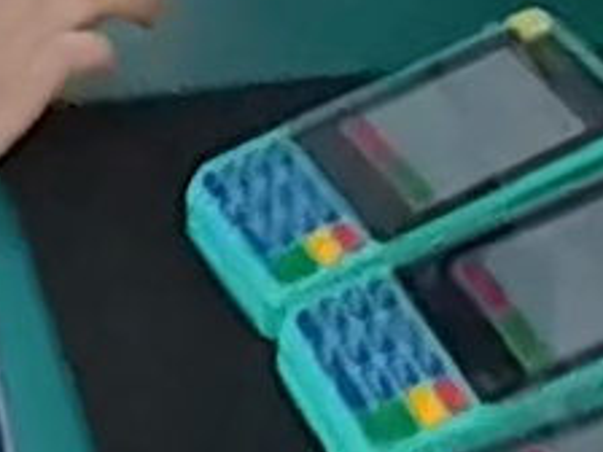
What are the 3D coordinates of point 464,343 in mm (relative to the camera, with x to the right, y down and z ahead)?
(49, 35, 566)

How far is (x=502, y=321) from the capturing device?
1.863ft

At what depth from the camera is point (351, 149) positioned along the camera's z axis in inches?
24.90

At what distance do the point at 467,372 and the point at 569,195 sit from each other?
74 mm

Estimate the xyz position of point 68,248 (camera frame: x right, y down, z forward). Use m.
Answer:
(-0.083, 0.008, 0.656)

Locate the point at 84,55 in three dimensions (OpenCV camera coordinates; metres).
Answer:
(-0.078, -0.061, 0.667)

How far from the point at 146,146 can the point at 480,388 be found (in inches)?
6.58

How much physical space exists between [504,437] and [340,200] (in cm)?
11.6

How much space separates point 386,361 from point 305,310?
35mm

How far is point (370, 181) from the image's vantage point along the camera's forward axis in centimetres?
62.0

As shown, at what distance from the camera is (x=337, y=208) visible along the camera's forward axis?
0.612 metres

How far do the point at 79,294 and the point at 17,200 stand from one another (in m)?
0.055

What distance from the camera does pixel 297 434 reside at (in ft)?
1.833

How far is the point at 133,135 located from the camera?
662 mm

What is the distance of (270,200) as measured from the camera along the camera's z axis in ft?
2.035

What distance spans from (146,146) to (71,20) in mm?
58

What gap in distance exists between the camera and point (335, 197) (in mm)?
615

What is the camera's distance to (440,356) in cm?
56.3
